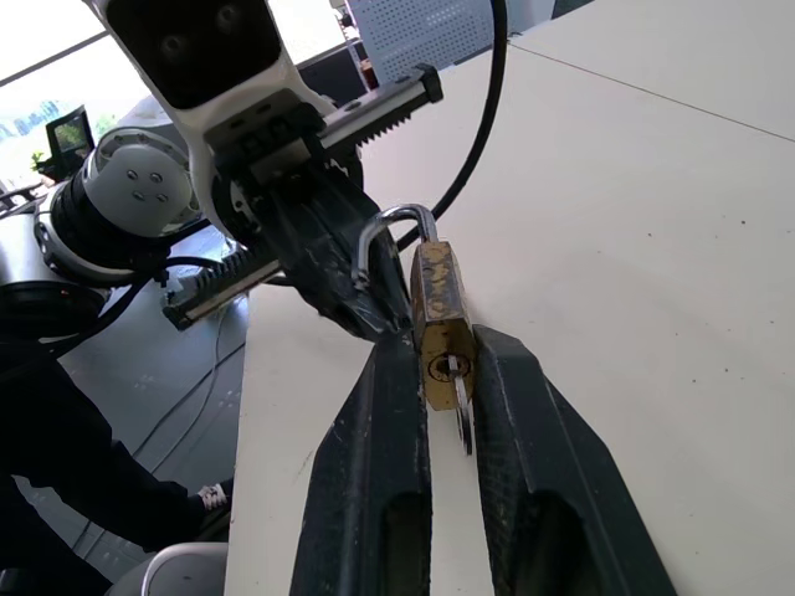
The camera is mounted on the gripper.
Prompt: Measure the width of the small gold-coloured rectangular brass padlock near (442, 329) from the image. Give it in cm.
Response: 1.0 cm

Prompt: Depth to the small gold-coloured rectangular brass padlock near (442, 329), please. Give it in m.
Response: 0.089 m

